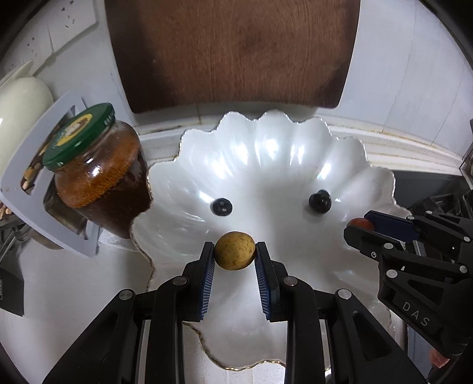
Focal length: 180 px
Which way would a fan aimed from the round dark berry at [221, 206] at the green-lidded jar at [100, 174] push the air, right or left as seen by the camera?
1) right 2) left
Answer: 2
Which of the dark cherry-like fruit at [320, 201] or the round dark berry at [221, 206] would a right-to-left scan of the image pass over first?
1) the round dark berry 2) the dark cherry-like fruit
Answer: 2
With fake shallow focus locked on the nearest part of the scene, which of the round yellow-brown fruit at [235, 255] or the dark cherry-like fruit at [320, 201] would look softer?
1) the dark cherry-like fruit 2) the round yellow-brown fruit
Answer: 1
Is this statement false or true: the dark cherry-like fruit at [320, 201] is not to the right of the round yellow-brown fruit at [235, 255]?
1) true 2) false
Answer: 2
